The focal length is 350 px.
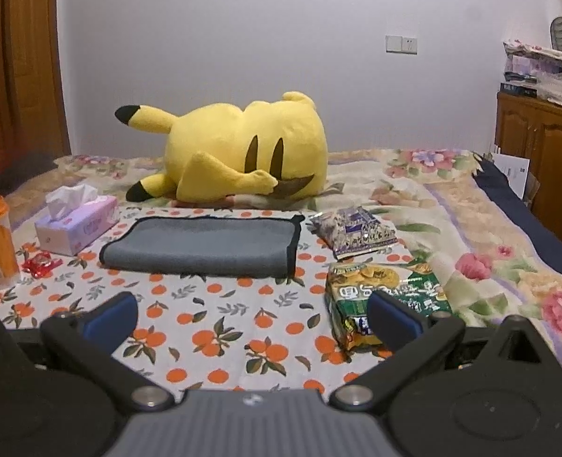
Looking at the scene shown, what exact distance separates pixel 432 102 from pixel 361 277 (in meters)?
1.607

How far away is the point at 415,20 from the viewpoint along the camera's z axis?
1470mm

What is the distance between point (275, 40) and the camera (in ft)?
5.220

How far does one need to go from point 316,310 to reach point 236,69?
5.203 feet

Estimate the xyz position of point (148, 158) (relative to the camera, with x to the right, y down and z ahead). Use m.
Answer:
(-0.453, -0.238, 1.120)

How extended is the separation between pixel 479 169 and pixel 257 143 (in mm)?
679

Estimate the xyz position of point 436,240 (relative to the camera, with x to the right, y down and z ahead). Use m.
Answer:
(0.286, 0.024, 0.596)

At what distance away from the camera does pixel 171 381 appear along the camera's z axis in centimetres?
30.6

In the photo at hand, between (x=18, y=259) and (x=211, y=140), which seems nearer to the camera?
(x=18, y=259)

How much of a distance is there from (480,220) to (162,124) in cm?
76.3

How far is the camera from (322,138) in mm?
752

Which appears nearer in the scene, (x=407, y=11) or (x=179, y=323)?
(x=179, y=323)

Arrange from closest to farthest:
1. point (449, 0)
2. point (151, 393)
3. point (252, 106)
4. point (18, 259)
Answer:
point (151, 393) < point (18, 259) < point (252, 106) < point (449, 0)

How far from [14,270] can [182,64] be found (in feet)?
5.162

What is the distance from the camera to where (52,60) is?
157.2 centimetres

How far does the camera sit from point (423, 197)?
80.4cm

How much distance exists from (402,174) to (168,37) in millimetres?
1451

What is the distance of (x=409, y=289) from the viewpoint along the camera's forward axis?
39.0 centimetres

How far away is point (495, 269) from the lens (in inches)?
20.17

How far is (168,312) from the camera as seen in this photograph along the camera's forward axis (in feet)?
1.334

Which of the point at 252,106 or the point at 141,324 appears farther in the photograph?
the point at 252,106

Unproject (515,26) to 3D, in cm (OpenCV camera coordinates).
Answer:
(135.4, -110.2, 137.4)

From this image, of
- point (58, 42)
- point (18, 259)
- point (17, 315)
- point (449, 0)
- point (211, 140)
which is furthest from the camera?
point (58, 42)
